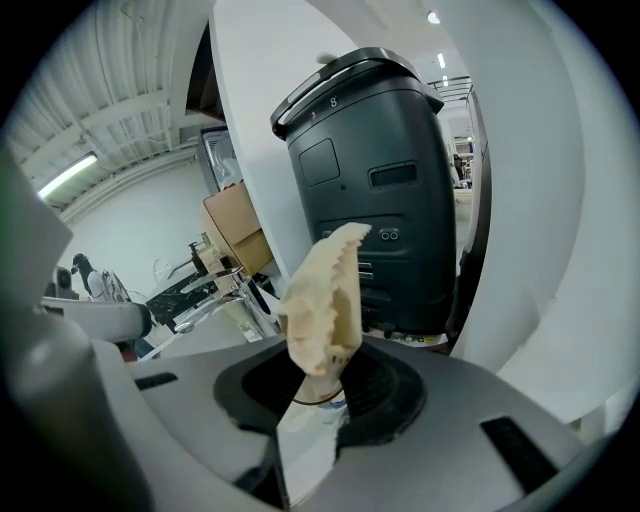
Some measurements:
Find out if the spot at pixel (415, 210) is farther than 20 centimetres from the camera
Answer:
Yep.
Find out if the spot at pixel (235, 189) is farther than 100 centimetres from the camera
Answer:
Nope.
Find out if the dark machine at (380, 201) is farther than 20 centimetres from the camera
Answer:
Yep.
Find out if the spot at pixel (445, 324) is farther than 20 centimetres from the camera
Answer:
Yep.
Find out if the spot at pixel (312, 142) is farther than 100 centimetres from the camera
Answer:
Nope.
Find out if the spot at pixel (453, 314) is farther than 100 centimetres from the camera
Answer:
Nope.
